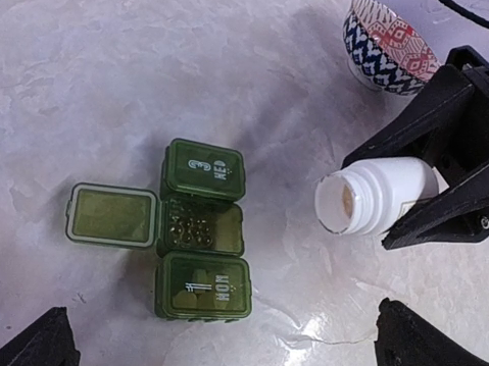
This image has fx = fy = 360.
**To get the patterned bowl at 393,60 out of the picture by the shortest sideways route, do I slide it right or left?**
Right.

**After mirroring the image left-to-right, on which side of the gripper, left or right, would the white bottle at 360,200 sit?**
Left.

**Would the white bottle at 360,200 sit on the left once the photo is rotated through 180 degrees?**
Yes.

